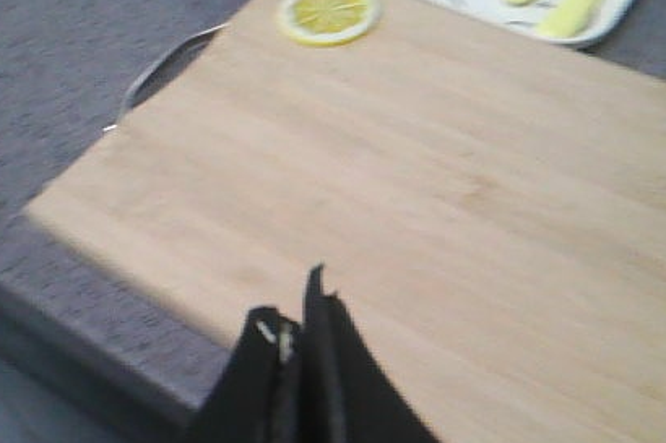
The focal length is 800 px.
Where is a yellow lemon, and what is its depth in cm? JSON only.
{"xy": [327, 12], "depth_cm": 47.5}
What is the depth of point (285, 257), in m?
0.37
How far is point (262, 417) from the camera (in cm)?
8.2
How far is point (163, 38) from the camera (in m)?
0.50
